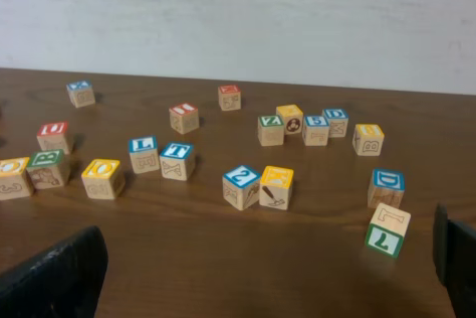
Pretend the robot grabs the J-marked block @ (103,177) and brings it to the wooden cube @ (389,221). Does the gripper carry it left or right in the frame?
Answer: right
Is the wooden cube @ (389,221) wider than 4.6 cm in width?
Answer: no
